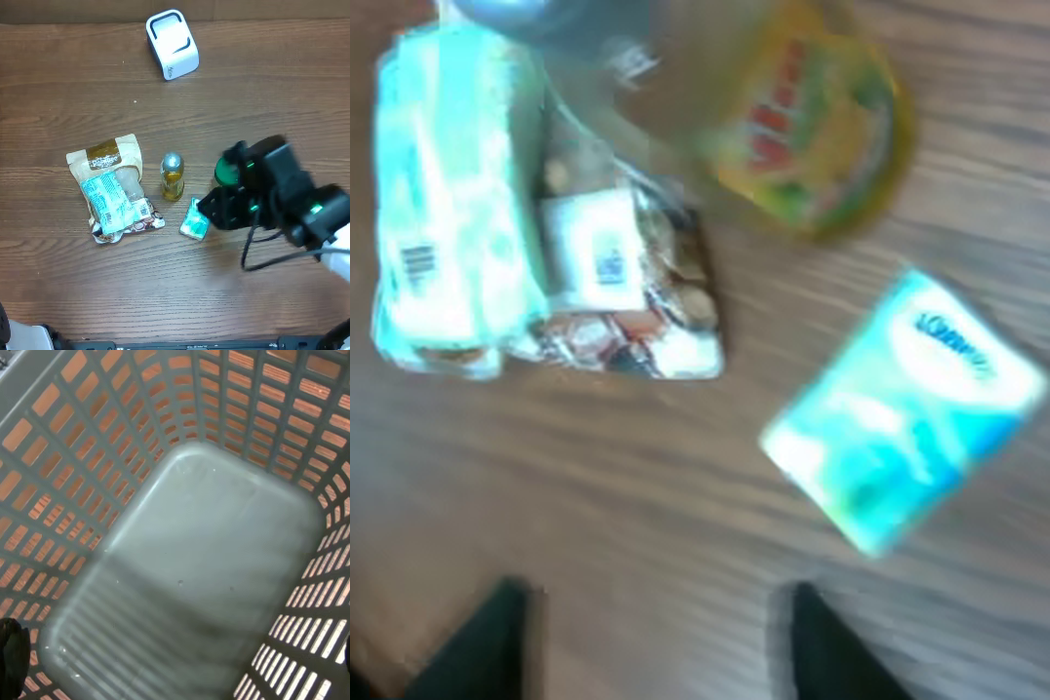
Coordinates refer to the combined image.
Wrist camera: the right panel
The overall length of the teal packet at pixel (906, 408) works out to 74 mm.
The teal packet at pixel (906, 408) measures 49 mm across.
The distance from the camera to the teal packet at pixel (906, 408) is 205 mm.
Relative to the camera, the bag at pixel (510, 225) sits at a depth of 249 mm.
